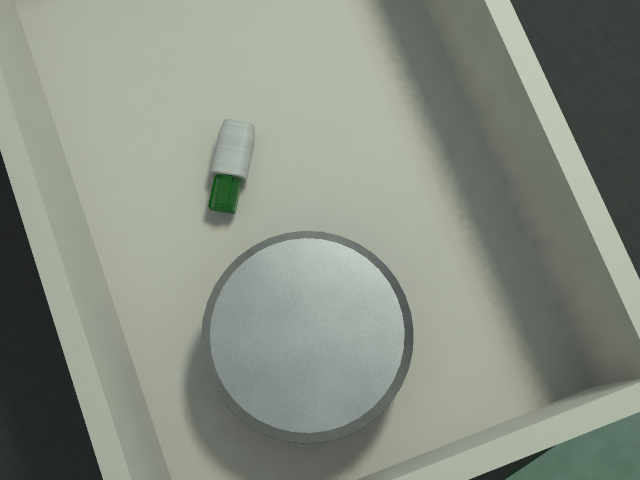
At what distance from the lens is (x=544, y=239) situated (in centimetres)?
36.6

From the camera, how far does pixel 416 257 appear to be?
0.385m

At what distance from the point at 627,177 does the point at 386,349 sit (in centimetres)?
14.5

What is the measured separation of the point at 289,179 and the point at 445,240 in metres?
0.075

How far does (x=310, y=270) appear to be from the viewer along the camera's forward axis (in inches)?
13.72

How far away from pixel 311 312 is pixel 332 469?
0.071 metres

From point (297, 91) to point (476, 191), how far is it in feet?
0.309

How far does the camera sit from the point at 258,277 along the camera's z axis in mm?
348

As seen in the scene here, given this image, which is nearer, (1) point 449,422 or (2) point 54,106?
(1) point 449,422

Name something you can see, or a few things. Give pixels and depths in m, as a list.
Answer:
- plug (231, 164): 0.381 m

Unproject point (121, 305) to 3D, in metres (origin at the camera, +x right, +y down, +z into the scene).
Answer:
(-0.087, 0.029, 0.381)

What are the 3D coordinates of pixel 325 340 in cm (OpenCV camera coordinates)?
(0.2, 4.0, 34.2)

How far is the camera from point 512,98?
0.343m

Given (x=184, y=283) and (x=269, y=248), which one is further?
(x=184, y=283)

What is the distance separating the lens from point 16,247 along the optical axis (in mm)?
390

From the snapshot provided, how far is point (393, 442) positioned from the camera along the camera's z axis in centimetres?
36.8

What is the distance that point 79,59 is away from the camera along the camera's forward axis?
0.406 meters

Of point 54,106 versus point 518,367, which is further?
point 54,106
